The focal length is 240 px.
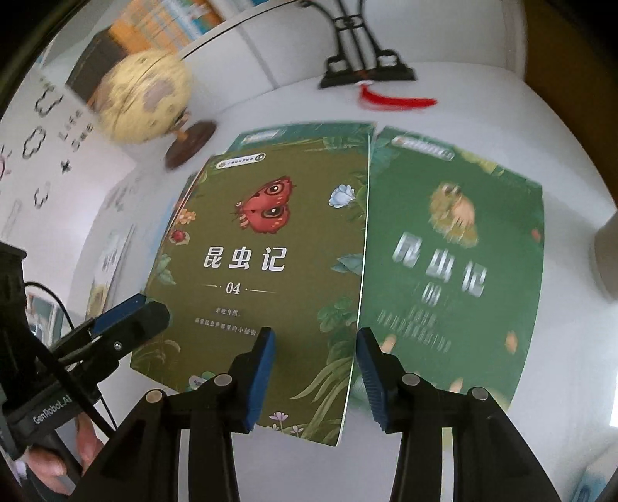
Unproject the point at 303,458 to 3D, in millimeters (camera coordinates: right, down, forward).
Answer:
(-6, 129, 130)

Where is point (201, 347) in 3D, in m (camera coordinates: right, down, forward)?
(-0.071, 0.047, 0.135)

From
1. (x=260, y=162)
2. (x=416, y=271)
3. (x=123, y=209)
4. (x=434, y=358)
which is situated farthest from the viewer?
(x=123, y=209)

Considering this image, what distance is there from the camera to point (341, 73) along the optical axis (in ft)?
0.90

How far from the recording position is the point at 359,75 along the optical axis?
26.5 cm

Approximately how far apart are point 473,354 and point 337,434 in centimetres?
9.0

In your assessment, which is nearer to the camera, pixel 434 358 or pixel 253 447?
pixel 434 358

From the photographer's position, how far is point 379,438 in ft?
0.40

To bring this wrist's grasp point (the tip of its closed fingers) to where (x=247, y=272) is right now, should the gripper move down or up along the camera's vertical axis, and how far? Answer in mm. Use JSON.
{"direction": "up", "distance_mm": 37}

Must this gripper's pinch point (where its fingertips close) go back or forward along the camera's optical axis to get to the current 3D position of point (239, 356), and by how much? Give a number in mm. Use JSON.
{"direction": "back", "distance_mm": 38}

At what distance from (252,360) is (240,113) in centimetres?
45.4

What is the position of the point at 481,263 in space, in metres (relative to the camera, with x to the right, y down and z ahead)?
(0.111, -0.007, 0.129)

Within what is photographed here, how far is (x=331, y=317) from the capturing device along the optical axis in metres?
0.13

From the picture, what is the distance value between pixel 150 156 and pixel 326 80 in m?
0.54

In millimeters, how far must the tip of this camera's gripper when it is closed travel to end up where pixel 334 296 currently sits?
26

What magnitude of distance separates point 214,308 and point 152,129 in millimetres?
355

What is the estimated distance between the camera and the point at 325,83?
0.29 m

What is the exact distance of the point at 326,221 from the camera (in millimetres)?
149

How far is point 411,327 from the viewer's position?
129mm

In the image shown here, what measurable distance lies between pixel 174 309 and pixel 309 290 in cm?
10.1

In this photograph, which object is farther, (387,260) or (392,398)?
(387,260)

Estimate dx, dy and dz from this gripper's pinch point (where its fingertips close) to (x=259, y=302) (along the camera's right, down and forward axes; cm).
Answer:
(-3.2, -1.9, 0.8)

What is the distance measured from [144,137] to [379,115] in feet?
1.22

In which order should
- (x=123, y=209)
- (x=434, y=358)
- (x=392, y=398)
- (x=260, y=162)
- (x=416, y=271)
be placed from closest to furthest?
(x=392, y=398)
(x=434, y=358)
(x=416, y=271)
(x=260, y=162)
(x=123, y=209)

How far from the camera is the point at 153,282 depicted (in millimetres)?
163

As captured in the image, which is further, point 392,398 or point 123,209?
point 123,209

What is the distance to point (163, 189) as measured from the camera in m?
0.35
